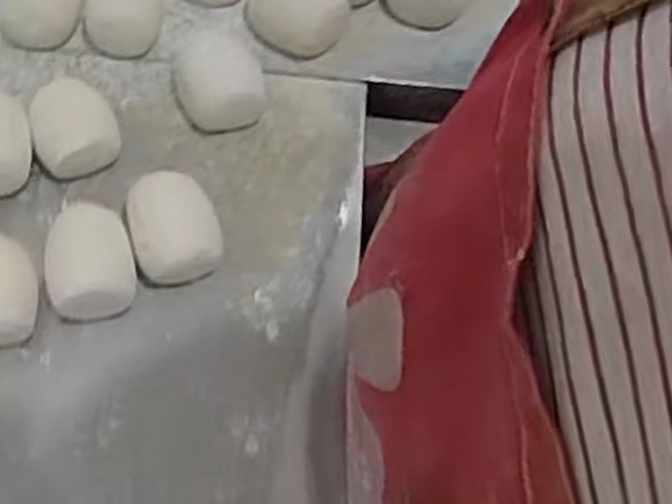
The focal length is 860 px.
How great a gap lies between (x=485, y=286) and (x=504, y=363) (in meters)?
0.029

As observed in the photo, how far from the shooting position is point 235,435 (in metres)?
0.478

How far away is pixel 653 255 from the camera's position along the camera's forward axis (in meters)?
0.289

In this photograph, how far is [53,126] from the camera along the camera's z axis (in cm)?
50.5

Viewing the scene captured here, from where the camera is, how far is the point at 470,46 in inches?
24.03

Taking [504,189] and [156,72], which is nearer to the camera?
[504,189]

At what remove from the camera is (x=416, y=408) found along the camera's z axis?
0.368 m

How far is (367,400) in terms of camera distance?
393mm

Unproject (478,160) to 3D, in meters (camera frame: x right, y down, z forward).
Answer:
(0.053, -0.037, 0.353)

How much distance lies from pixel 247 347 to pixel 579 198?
244mm

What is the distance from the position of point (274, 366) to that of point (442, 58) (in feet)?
0.812

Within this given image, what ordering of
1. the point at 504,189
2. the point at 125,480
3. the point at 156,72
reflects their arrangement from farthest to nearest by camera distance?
the point at 156,72
the point at 125,480
the point at 504,189

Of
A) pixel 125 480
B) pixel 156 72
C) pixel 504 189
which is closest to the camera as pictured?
pixel 504 189

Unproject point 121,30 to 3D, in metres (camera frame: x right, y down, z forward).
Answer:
(-0.145, -0.150, 0.559)

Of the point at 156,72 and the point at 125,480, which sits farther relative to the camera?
the point at 156,72

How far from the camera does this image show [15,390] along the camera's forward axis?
0.464 meters

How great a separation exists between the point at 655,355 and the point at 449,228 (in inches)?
3.88

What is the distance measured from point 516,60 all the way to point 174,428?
0.265m

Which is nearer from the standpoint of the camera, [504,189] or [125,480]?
[504,189]

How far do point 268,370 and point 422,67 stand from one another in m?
0.238

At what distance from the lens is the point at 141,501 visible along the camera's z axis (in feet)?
1.492

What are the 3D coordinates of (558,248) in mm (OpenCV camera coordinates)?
(71, -3, 312)

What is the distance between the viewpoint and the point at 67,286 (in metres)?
0.451
